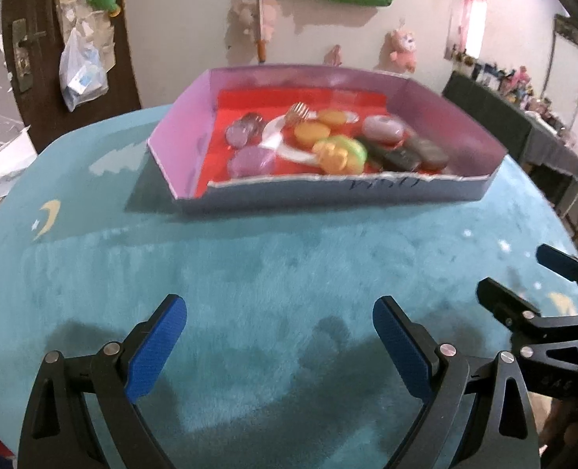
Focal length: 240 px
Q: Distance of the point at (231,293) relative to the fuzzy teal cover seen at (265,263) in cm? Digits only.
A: 3.0
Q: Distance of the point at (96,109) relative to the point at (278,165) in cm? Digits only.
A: 99.4
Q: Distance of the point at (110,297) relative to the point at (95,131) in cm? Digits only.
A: 36.8
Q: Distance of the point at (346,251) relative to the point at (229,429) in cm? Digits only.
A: 13.3
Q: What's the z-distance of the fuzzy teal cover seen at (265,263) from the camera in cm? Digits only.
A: 15.5
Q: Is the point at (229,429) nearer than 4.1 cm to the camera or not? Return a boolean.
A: false
